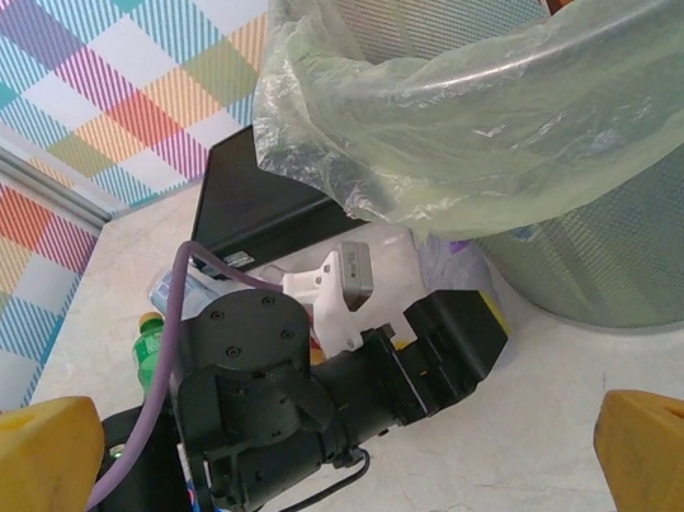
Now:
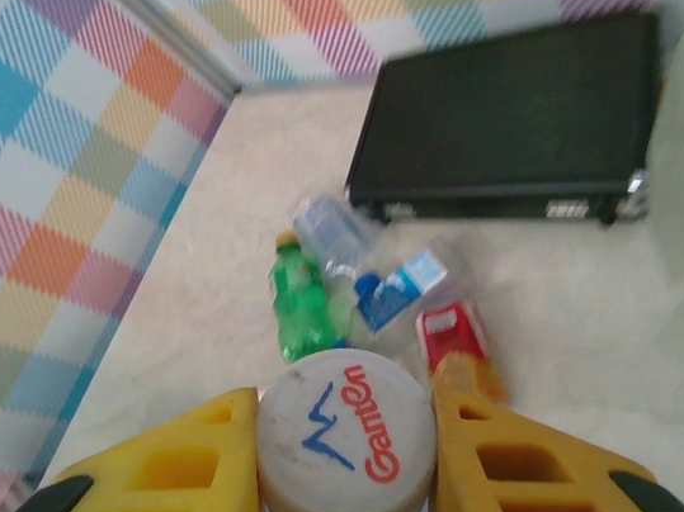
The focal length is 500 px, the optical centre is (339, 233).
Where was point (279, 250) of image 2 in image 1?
[142, 329]
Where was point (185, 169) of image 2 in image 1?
[63, 301]
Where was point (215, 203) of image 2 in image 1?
[90, 320]
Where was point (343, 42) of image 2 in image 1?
[182, 149]
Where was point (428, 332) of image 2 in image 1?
hidden
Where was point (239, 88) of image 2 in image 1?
[109, 218]
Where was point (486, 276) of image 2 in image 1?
hidden
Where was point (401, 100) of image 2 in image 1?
[225, 172]
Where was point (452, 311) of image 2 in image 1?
hidden
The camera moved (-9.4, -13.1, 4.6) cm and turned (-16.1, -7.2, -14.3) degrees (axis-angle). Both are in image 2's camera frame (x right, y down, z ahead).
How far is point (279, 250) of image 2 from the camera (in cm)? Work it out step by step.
In image 1: (142, 329)
Lens distortion: small
Corrected for the turn = (142, 329) rotated by (16.1, 7.2, 14.3) degrees = (212, 146)
Disparity in y = 146 - 250 = -104 px
Pixels from centre = 146 - 233 = -87 px
Depth = (focal length * move down - pixels from centre * move ahead) / disparity = (500 * (-13.1) - (-87) * 4.6) / (-104) = (-6550 - (-400.2)) / (-104) = -6149.8 / (-104) = 59.1 cm
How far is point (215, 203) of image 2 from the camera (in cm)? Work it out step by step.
In image 1: (90, 320)
Lens distortion: small
Corrected for the turn = (90, 320) rotated by (16.1, 7.2, 14.3) degrees = (167, 125)
Disparity in y = 125 - 203 = -78 px
Pixels from centre = 125 - 233 = -108 px
Depth = (focal length * move down - pixels from centre * move ahead) / disparity = (500 * (-13.1) - (-108) * 4.6) / (-78) = (-6550 - (-496.8)) / (-78) = -6053.2 / (-78) = 77.6 cm
